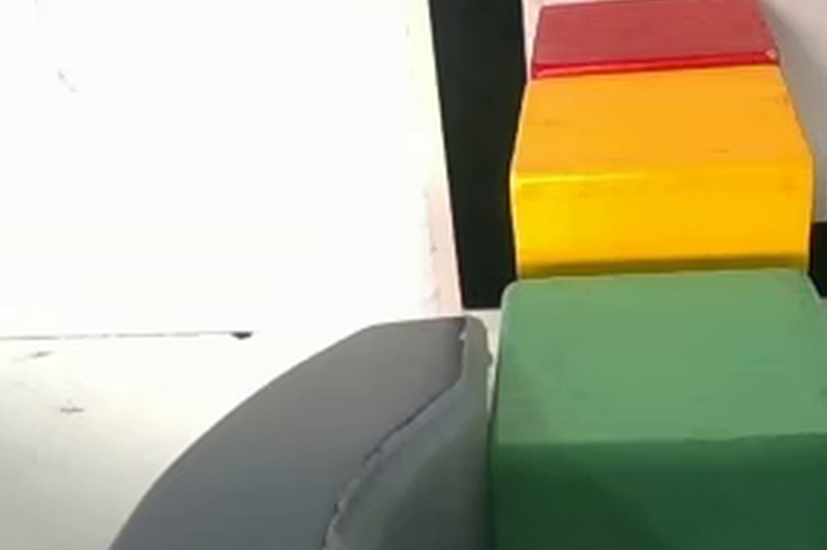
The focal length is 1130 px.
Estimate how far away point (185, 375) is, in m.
0.270
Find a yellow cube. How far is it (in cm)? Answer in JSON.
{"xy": [644, 171], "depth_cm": 14.1}
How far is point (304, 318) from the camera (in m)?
0.258
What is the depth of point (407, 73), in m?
0.223
